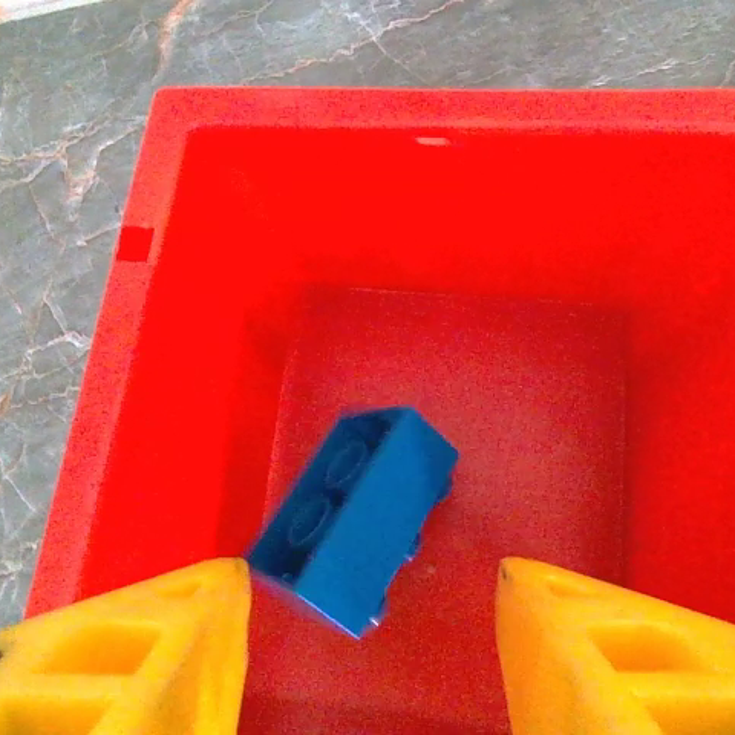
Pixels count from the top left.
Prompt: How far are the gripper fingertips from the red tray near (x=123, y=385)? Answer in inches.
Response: 2.1 inches.

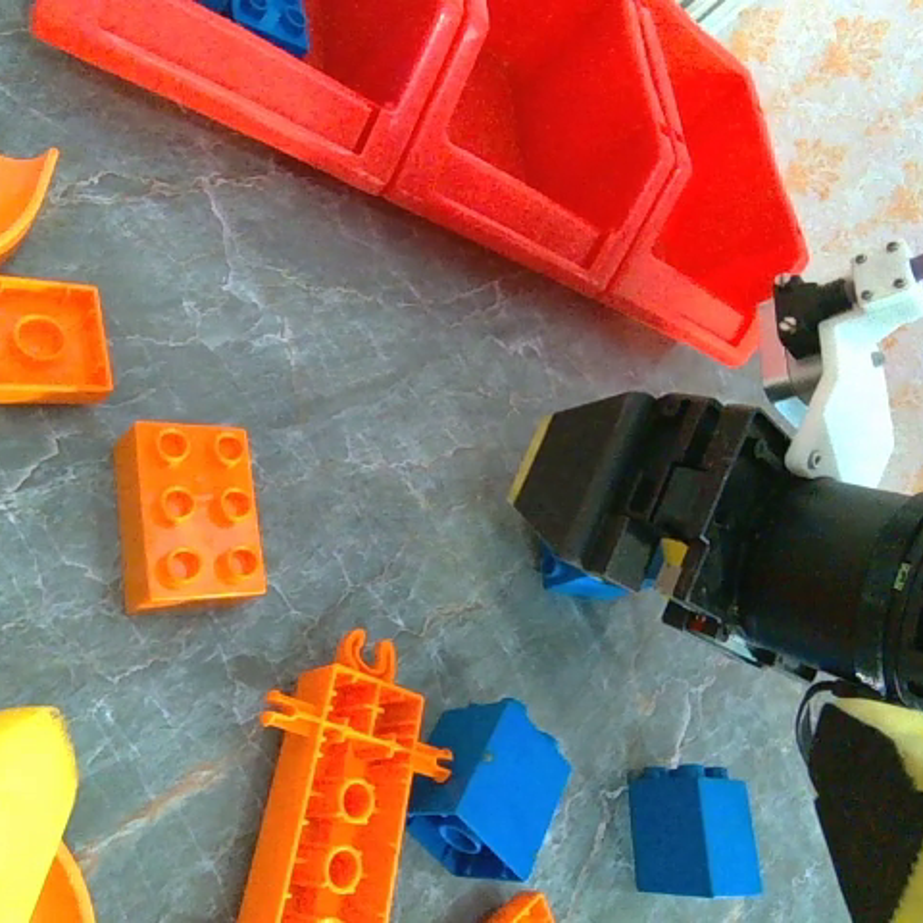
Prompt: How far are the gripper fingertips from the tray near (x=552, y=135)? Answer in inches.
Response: 14.0 inches.

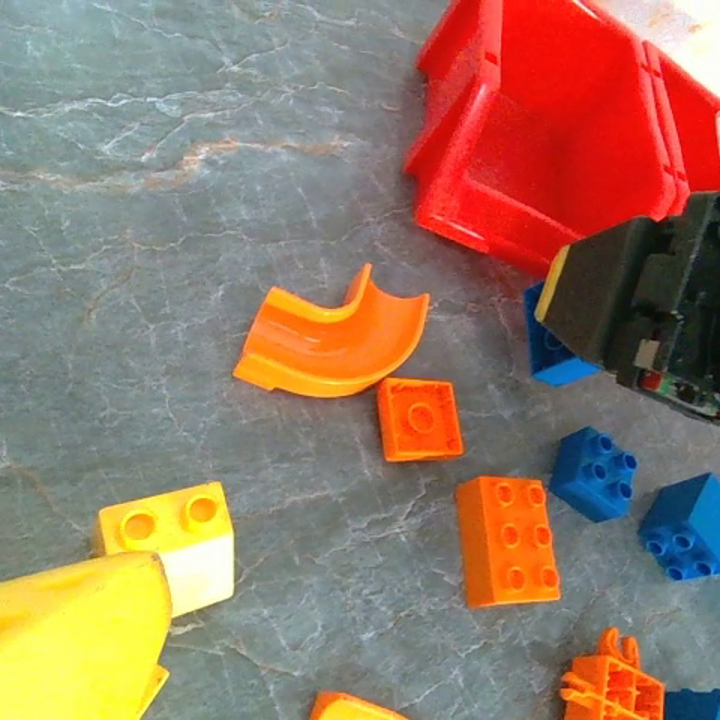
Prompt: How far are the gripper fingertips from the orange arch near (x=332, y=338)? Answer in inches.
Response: 6.0 inches.

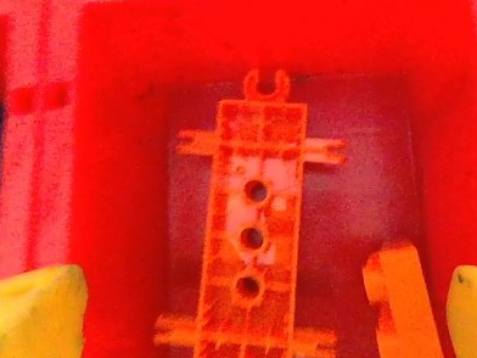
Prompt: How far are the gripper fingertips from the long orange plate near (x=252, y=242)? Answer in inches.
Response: 2.8 inches.

